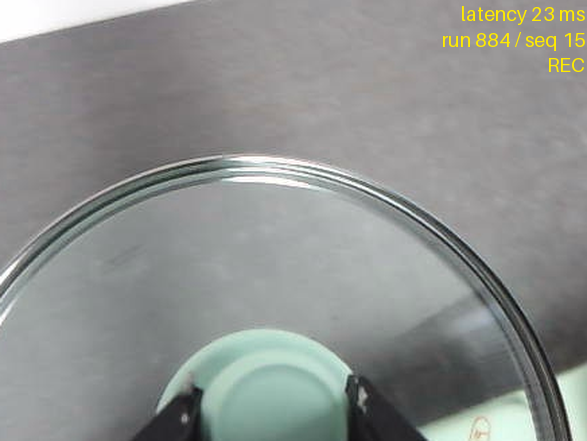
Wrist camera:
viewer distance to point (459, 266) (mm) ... 168
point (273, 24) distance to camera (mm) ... 512
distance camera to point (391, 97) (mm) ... 494
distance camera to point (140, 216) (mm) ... 170
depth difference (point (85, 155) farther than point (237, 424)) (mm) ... 340
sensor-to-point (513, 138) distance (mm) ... 488
